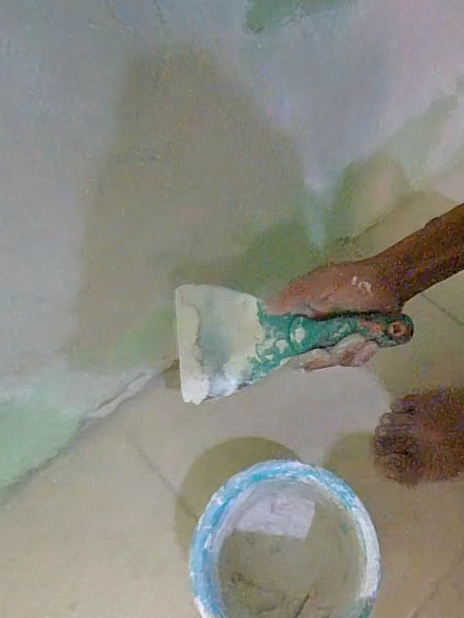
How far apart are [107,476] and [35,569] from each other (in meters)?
0.11

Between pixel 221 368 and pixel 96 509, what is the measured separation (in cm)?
24.6

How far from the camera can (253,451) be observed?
499mm

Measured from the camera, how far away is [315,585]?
15.51 inches

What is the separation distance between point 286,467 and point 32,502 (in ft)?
1.00

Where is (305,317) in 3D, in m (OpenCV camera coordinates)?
(0.065, 0.009, 0.373)

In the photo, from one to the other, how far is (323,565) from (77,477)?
28.4 centimetres

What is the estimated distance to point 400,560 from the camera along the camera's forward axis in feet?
1.39

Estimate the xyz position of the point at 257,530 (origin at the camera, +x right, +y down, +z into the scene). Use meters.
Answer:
(0.029, 0.233, 0.441)

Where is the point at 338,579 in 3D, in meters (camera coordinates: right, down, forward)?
(0.102, 0.259, 0.391)

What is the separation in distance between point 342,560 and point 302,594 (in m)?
0.05

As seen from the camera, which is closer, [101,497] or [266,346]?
[266,346]

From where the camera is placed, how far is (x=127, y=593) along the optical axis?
437 millimetres

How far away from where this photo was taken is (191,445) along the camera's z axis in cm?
50.2

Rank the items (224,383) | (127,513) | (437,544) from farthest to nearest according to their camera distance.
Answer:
(127,513), (437,544), (224,383)

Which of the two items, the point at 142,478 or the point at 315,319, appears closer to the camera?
the point at 315,319

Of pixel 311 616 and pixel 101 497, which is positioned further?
pixel 101 497

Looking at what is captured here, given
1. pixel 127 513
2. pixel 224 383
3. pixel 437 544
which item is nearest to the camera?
pixel 224 383

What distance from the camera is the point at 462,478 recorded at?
1.398ft

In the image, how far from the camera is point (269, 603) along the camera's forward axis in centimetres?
39.4

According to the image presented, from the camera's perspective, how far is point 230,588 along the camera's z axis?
0.41 metres

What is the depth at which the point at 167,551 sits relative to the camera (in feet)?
1.49
